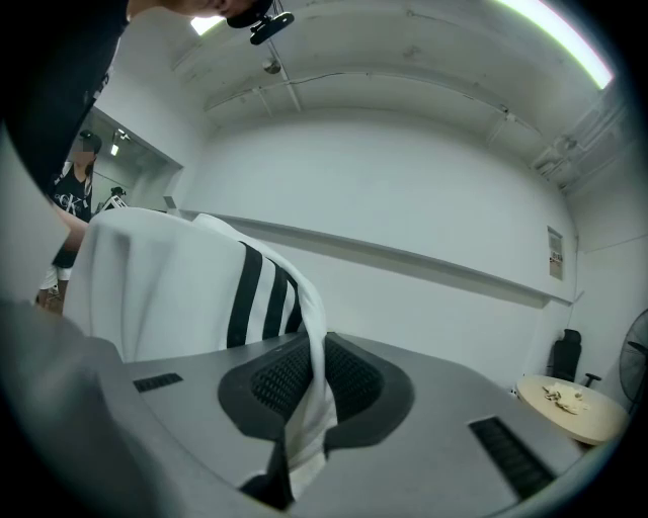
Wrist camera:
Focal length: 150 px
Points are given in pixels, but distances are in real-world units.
How far does the point at 287,120 sit from the point at 444,186? 6.5 feet.
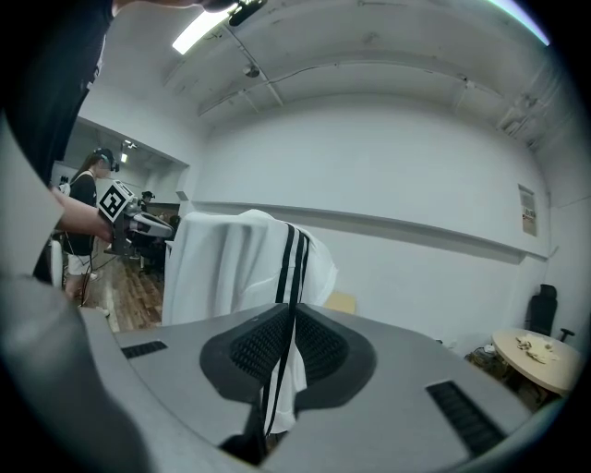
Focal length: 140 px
How far does the point at 319,196 sit from the point at 369,213? 1.7 feet.
